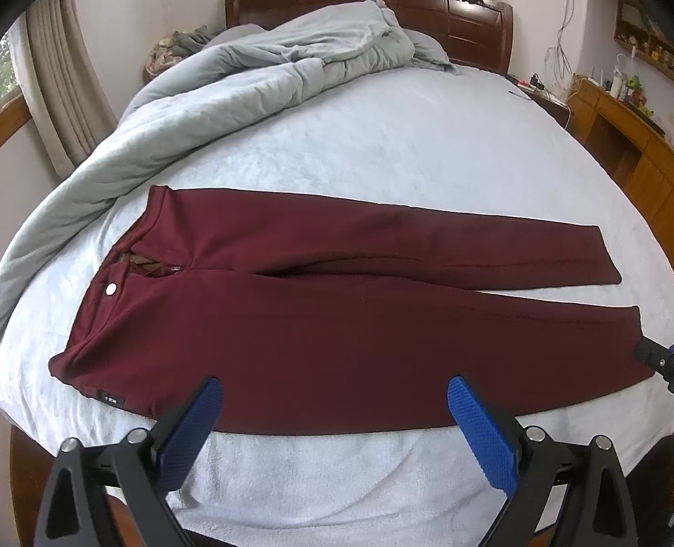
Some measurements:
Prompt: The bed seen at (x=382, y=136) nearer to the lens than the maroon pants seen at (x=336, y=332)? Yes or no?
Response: no

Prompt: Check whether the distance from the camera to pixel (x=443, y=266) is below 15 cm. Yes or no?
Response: no

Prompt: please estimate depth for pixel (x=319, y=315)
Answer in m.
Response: 0.31 m

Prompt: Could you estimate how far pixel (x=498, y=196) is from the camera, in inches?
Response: 19 in

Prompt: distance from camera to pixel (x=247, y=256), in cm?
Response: 35 cm

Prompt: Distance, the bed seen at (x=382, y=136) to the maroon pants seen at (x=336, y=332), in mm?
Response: 528 mm

